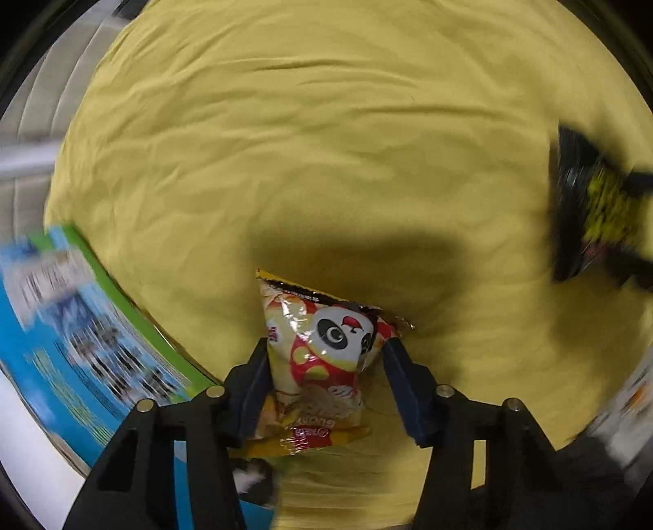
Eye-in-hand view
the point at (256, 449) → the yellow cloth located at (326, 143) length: 4.9 inches.
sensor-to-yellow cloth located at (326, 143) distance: 3.2 inches.
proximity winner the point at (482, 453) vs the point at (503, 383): The point at (503, 383).
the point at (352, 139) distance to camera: 3.1 inches.
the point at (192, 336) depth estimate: 4.5 inches.
